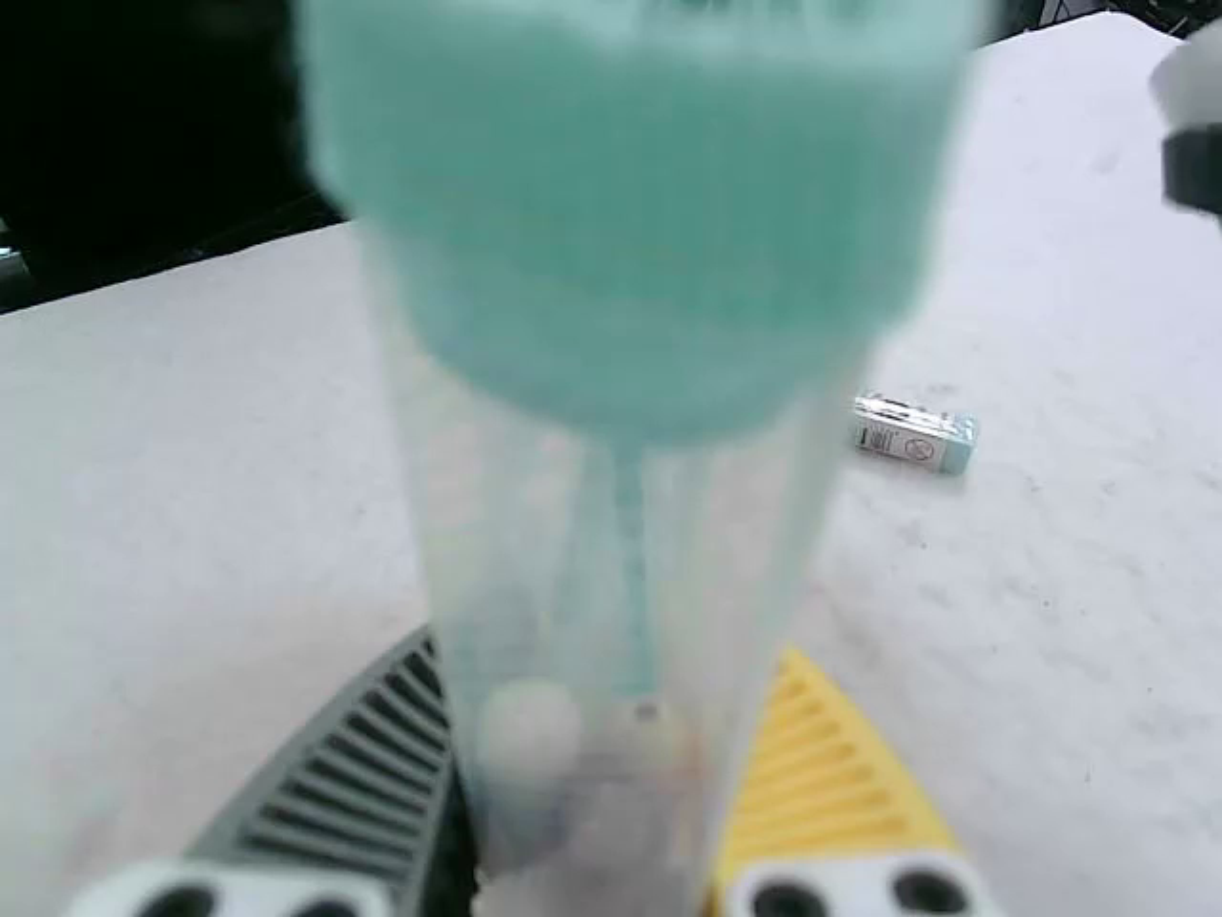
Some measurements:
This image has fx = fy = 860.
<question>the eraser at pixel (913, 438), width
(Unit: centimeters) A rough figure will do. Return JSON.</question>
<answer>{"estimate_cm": 2}</answer>
